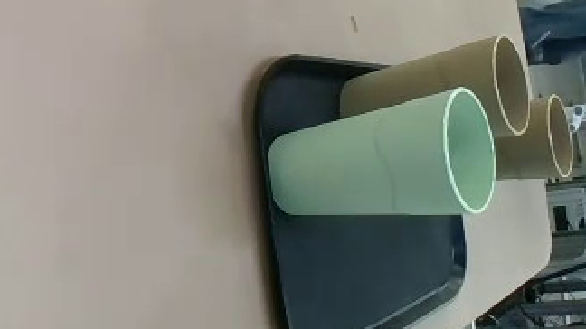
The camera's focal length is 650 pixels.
In standard image coordinates, is the x value of the mint cup less than half the image width?
[A] no
[B] yes
=> [A] no
If the hand sits mid-frame, which side of it, left or right, has more room to spare because of the mint cup?
[A] left
[B] right
=> [A] left
